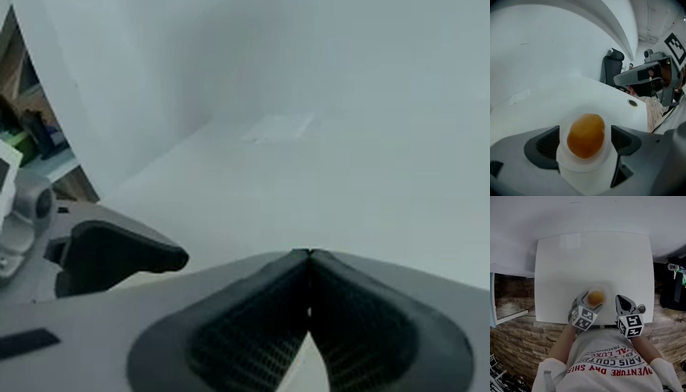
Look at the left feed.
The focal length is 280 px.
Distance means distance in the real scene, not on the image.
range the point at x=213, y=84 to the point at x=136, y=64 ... 31 centimetres
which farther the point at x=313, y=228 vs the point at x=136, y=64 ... the point at x=136, y=64
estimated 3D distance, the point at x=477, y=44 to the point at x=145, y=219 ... 56 centimetres
